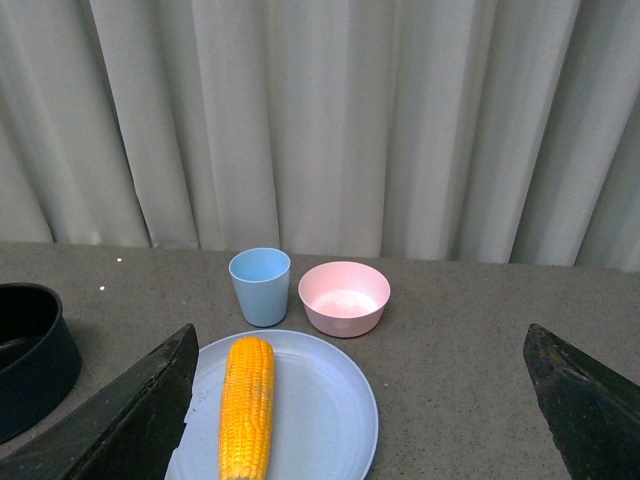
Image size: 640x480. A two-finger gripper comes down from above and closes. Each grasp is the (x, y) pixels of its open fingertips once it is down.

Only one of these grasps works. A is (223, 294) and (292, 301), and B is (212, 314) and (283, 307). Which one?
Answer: A

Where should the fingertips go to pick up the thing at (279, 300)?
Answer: [[229, 298], [296, 290]]

